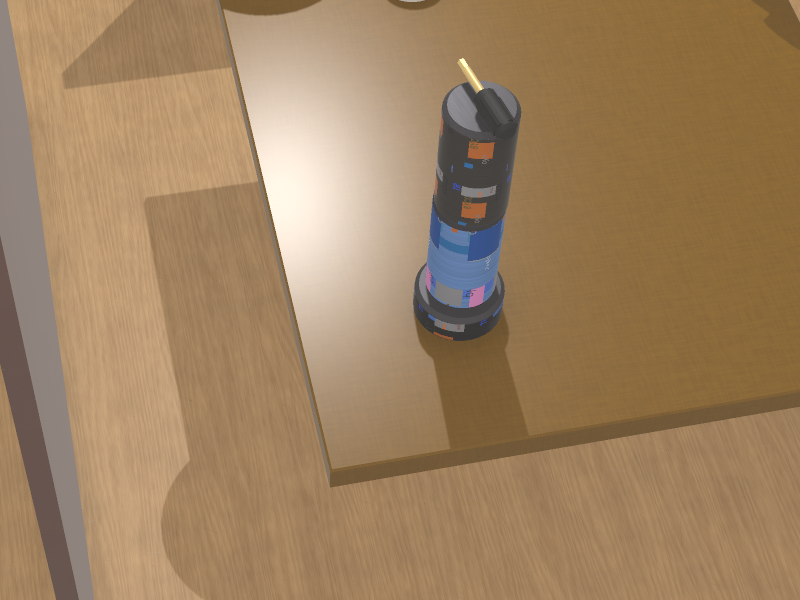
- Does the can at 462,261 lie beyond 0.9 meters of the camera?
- yes
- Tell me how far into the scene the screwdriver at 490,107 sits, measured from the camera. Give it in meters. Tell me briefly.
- Its depth is about 1.45 meters.
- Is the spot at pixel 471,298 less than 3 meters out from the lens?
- yes
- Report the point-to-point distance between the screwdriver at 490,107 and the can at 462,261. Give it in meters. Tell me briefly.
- Looks like 0.19 meters.
